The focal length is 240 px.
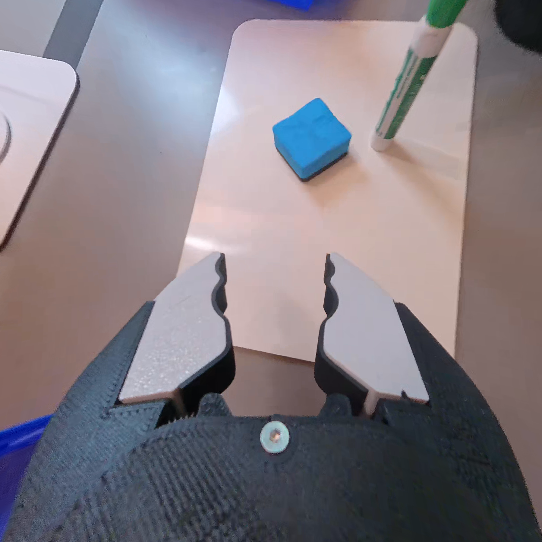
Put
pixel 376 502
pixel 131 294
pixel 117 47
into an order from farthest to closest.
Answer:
pixel 117 47 > pixel 131 294 > pixel 376 502

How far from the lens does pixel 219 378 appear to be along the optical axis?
72mm

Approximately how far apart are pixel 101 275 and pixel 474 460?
268mm

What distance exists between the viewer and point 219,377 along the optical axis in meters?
0.072

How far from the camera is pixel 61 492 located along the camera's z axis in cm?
4.6

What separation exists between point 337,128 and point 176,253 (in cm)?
17.3

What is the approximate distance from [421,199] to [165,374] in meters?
0.224

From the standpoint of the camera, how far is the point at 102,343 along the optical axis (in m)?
0.216

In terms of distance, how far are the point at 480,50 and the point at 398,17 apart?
8.2cm

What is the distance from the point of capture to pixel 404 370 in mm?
67

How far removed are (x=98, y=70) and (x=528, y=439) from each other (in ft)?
1.660

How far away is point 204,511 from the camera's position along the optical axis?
0.041 m

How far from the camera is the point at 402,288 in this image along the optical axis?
0.192 m

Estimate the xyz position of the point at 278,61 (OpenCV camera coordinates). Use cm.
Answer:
(0.8, -20.6, 23.9)

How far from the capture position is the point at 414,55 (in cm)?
13.5

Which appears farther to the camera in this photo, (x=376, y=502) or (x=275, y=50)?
(x=275, y=50)

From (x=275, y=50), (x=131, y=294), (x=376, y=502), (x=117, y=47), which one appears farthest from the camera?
(x=117, y=47)

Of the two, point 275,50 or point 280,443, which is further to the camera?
point 275,50

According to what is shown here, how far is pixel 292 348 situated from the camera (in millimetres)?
195

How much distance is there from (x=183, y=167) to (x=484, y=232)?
269 mm

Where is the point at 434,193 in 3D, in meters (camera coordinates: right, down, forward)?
(0.138, -0.065, 0.201)

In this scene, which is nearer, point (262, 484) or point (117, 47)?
point (262, 484)

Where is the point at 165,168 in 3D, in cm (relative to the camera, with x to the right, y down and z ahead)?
(-10.2, -9.9, 23.7)
